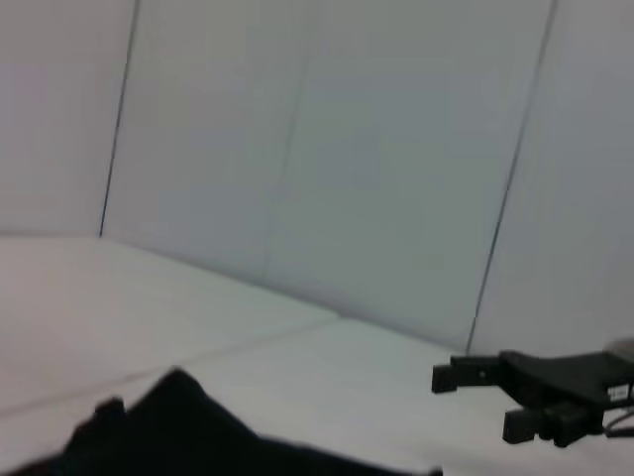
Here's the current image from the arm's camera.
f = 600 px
Query: Does the surface at <288, 121> sit beyond the 20 in mark from the camera?
Result: yes
Query: How far into the scene is the surface at <587, 364>, counting from the camera in inches? Tell me briefly.
Result: Estimated at 17.5 in.
Query: I'm trying to figure out if the surface at <157, 236> or the surface at <340, 211> is closer to the camera. Which? Tell me briefly.
Result: The surface at <340, 211>, I think.
